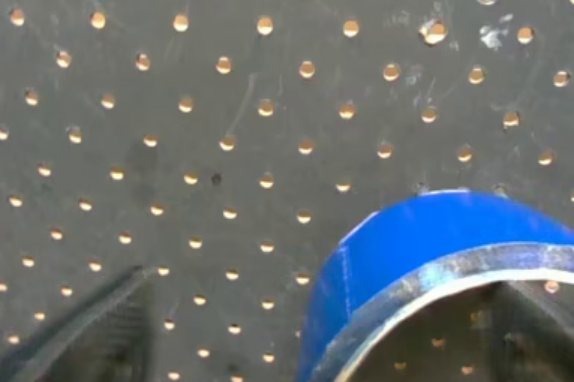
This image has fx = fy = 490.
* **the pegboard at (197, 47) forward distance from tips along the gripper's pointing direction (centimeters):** 7
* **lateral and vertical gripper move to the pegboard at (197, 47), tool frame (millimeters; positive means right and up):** [-39, 22]
